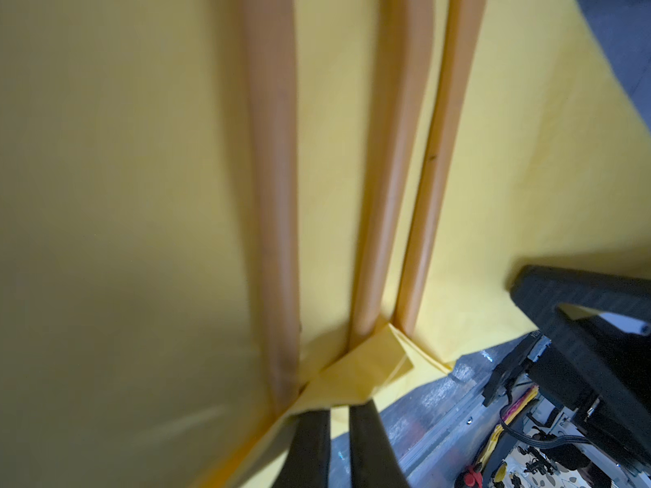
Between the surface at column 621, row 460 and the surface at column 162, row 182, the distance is 43.4 centimeters.
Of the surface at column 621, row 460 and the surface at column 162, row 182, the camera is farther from the surface at column 621, row 460.
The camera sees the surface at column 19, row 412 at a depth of 4.7 centimeters.
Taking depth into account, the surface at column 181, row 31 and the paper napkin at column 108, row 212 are 2.6 centimeters apart.
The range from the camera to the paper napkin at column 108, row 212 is 4.1 centimeters.
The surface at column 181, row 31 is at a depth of 3.7 centimeters.
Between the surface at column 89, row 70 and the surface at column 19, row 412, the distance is 5.2 centimeters.
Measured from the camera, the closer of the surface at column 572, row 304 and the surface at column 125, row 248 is the surface at column 125, row 248.
